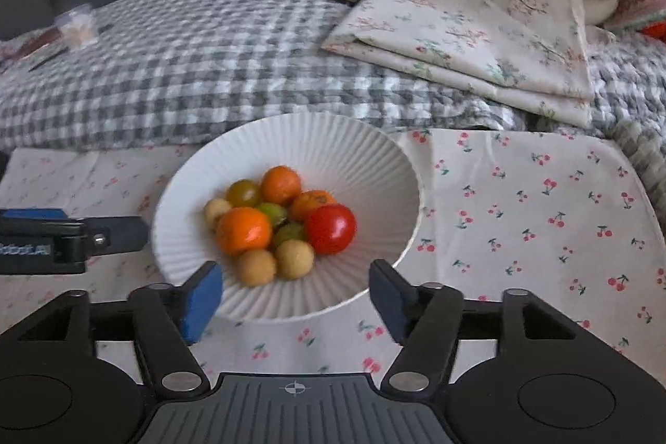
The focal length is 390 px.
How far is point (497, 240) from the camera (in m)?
0.274
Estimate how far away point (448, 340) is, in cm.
6.8
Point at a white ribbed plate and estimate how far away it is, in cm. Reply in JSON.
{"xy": [343, 157], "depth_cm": 34.5}
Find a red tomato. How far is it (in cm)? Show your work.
Location: (331, 225)
Edges: (307, 240), (354, 216)
Size in pixels = √((354 - 307)² + (240 - 216)²) = 53 px
Physical size ≈ 3.8 cm
Distance = focal length × physical size / size in pixels = 390 × 3.8 / 53 = 28.0 cm
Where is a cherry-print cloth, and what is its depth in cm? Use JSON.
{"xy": [554, 215], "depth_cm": 26.9}
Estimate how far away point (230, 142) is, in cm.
36.9
